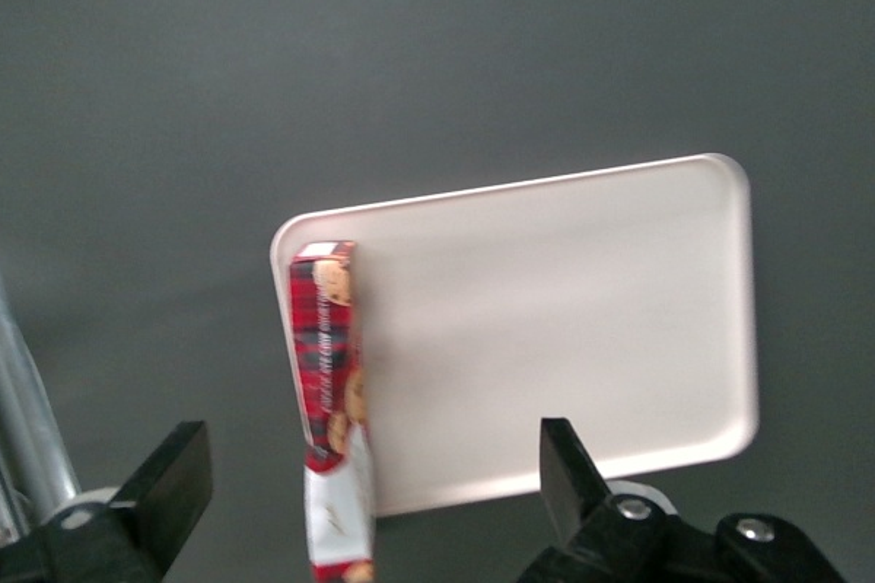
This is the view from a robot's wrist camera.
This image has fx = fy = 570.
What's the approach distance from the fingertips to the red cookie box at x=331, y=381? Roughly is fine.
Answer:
Roughly 0.20 m.
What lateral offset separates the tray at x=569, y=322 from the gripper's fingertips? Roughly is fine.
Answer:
0.14 m to the right or so.
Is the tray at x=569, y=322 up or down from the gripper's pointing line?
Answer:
In the gripper's frame, the vertical direction toward the tray at x=569, y=322 is down.
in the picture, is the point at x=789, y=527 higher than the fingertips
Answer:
Nope.
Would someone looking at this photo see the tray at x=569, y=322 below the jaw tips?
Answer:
Nope.
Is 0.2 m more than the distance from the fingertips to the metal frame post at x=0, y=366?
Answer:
Nope
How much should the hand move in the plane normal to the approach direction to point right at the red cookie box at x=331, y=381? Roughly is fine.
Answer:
Aligning the claw with the red cookie box at x=331, y=381 in gripper coordinates takes 0.04 m to the left and 0.07 m down.
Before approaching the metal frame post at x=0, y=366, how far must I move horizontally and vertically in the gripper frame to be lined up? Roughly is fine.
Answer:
The in-plane displacement from the gripper axis to the metal frame post at x=0, y=366 amounts to 0.31 m to the left and 0.09 m down.
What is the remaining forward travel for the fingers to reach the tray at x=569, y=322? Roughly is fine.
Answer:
Still 0.28 m.
